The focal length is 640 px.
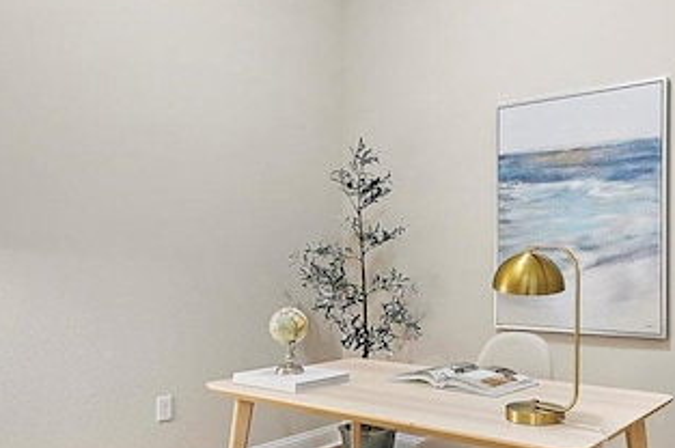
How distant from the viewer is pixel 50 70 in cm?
295

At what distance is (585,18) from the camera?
116 inches

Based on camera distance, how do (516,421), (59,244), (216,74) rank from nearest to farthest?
(516,421) → (59,244) → (216,74)

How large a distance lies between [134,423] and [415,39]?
8.23 feet

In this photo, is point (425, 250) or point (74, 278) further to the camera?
point (425, 250)

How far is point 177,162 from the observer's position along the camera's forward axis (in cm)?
332

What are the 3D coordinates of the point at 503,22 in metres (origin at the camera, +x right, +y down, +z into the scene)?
(0.88, -1.04, 3.29)

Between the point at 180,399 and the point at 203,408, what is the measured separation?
0.15 meters

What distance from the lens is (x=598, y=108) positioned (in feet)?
9.31

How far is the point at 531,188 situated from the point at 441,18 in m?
1.17

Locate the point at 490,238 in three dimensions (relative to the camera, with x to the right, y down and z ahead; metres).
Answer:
(0.82, 0.08, 3.26)

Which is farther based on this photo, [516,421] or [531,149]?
[531,149]

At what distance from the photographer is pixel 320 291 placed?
374 centimetres

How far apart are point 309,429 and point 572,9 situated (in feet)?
8.86

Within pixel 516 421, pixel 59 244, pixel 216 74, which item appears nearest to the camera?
pixel 516 421

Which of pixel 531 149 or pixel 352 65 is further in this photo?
pixel 352 65

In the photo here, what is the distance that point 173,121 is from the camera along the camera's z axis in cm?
332

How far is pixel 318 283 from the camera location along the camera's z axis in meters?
3.78

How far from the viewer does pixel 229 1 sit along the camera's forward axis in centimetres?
359

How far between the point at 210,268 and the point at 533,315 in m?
1.66

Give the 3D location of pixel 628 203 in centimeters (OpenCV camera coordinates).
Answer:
(131, -9, 270)

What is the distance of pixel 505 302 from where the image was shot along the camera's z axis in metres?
3.16

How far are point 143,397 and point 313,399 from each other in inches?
56.0
